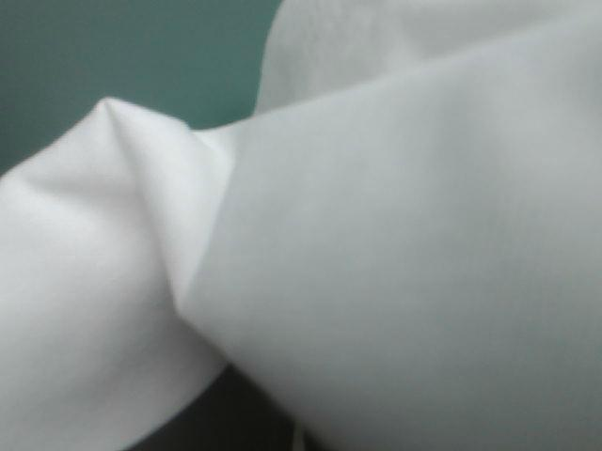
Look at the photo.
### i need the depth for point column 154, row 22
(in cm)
11.7cm

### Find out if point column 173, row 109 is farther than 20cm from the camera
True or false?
False

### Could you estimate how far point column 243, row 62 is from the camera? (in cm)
12.3cm

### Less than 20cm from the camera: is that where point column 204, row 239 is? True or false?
True

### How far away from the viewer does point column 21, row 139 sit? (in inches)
4.2in

